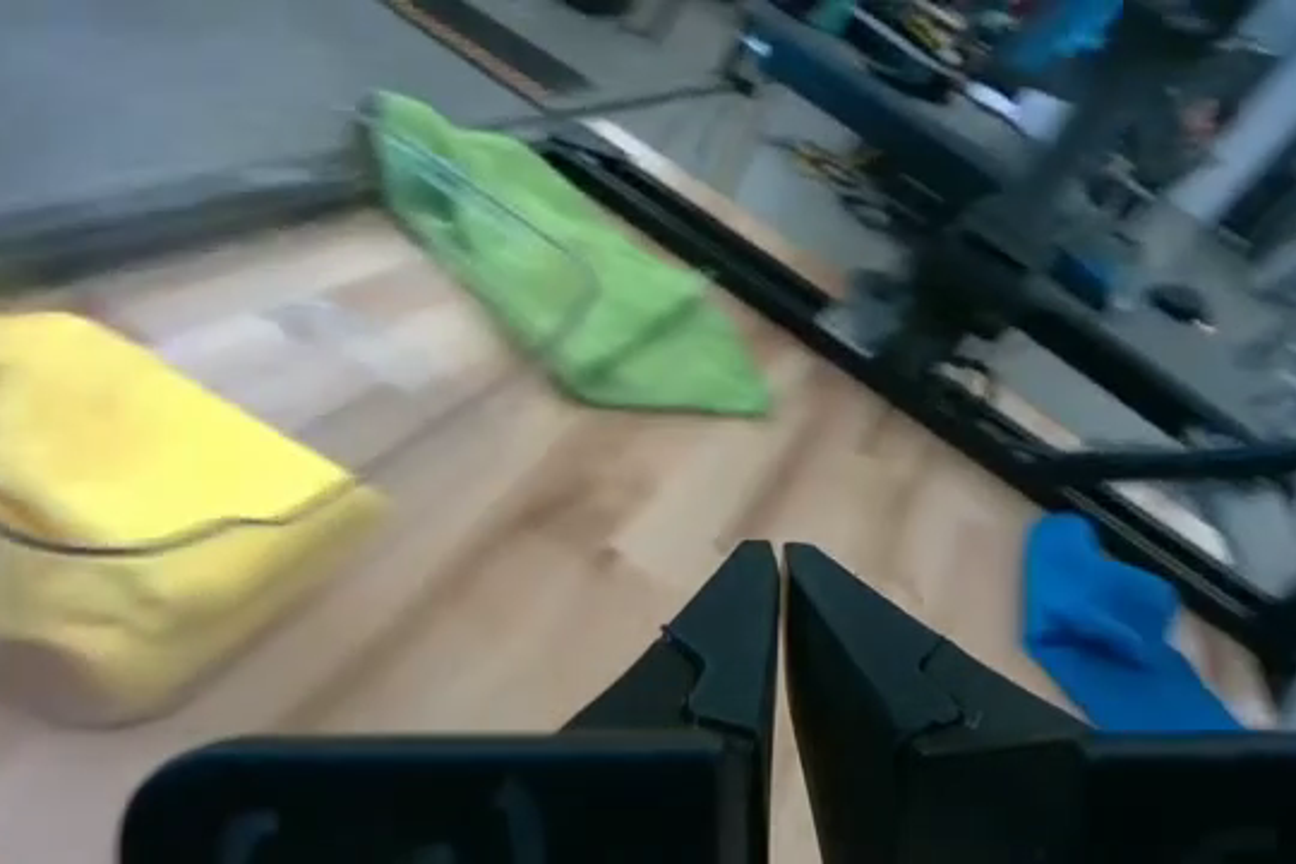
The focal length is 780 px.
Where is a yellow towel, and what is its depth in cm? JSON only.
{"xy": [94, 452], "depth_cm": 25.6}
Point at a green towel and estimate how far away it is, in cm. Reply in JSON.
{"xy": [601, 308], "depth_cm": 52.6}
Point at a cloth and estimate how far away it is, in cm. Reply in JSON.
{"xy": [1098, 608], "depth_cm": 49.6}
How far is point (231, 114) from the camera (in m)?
2.10
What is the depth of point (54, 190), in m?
1.63
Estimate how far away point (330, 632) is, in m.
0.30
